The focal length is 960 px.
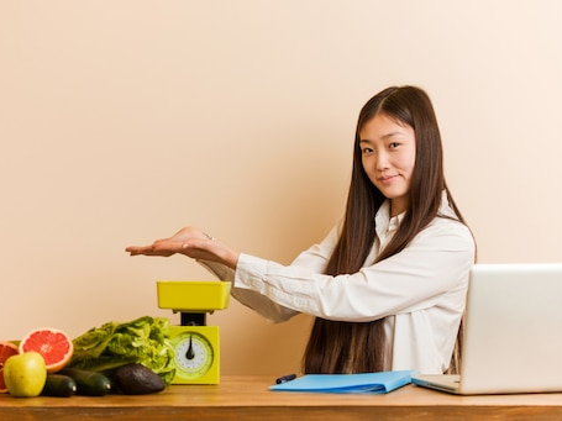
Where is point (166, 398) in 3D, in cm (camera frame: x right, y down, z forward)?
(-25, 40, 206)

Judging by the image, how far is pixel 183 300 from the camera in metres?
2.40

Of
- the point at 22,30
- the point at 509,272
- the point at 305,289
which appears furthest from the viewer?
the point at 22,30

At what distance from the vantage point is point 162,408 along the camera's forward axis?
6.38ft

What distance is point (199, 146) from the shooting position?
3255 mm

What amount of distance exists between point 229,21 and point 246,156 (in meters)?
0.46

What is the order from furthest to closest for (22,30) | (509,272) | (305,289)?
(22,30) > (305,289) > (509,272)

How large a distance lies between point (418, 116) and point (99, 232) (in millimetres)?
1147

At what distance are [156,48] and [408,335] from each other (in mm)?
1300

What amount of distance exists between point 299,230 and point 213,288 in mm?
958

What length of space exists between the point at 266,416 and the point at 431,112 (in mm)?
1290

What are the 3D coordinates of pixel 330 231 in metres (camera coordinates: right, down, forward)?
(0.17, 0.07, 3.20)

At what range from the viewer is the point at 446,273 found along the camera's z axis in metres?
2.69

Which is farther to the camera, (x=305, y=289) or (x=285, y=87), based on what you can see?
(x=285, y=87)

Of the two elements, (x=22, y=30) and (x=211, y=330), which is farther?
(x=22, y=30)

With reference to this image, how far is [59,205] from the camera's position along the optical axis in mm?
3239

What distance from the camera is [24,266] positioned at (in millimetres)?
3242

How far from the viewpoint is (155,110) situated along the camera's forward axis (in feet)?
10.7

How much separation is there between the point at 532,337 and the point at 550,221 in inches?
52.2

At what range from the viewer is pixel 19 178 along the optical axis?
324 cm

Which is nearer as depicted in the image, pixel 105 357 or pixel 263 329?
pixel 105 357

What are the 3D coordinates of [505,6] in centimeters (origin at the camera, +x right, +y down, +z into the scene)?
(77, -70, 329)

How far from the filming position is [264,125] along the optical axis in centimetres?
326
